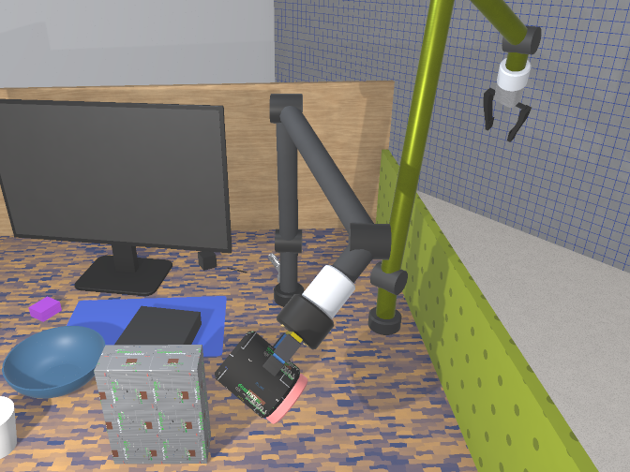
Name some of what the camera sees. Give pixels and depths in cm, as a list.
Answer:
- jar (259, 380): 74.8 cm
- monitor (113, 181): 127.2 cm
- bowl (53, 361): 109.1 cm

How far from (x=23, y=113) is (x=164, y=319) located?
58.6 centimetres

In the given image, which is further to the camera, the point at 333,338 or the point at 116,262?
the point at 116,262

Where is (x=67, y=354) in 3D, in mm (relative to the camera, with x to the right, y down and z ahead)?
(-523, 251, 1106)

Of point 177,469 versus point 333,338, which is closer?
point 177,469

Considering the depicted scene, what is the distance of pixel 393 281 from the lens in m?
1.15

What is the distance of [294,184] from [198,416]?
0.51 m

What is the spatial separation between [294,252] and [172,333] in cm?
32.7

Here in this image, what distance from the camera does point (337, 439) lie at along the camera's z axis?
0.95 m

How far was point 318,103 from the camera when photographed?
149.3 centimetres

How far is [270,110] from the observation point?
3.341 feet

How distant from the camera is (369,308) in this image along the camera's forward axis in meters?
1.31

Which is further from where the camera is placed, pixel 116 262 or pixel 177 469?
pixel 116 262

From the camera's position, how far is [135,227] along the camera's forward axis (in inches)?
52.18

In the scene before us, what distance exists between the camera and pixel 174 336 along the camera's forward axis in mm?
1130

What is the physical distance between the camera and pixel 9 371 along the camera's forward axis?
3.327ft

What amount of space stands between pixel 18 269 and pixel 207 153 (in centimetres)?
66.5

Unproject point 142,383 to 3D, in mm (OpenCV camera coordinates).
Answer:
(-262, 225, 806)
